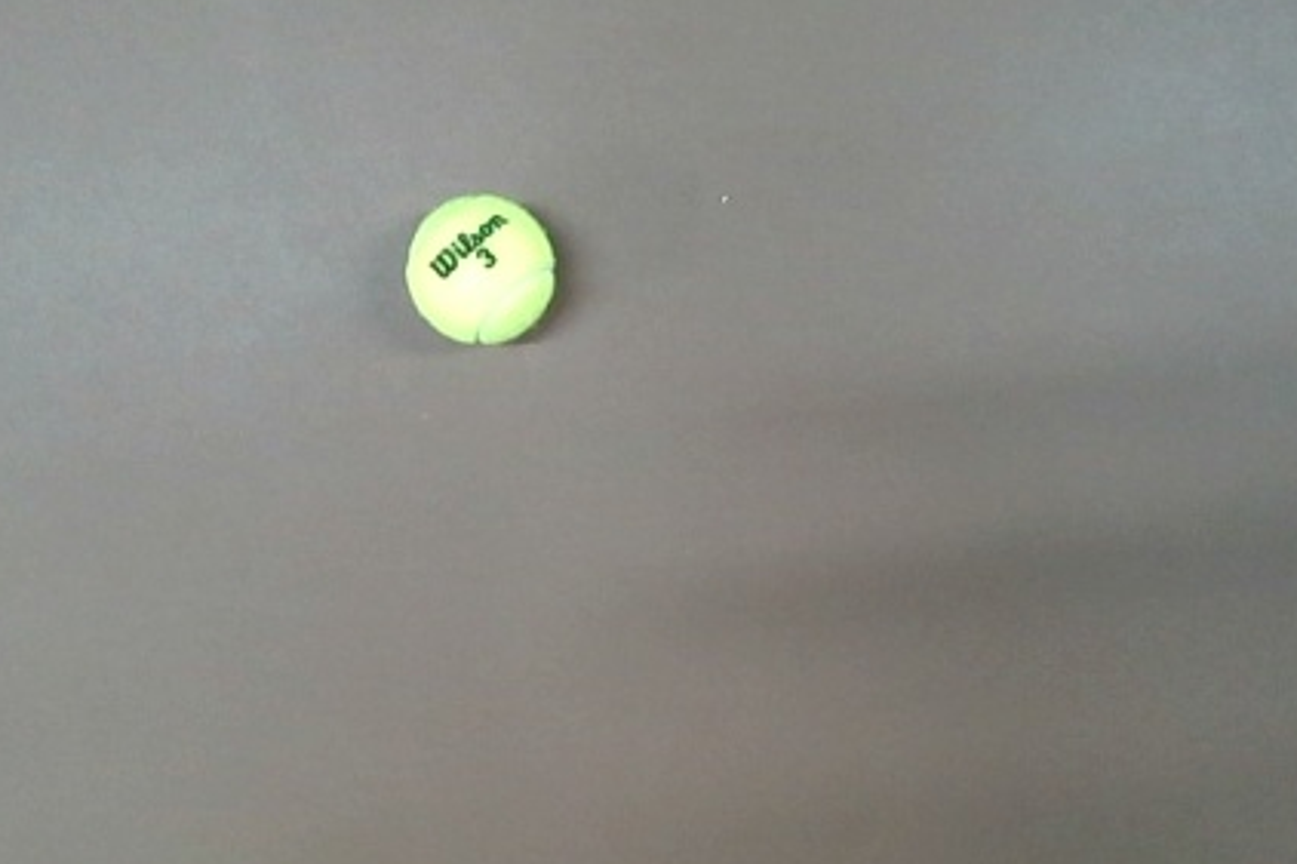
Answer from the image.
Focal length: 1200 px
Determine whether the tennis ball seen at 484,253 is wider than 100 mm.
No
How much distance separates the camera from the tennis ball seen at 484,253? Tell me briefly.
Somewhere near 533 mm.
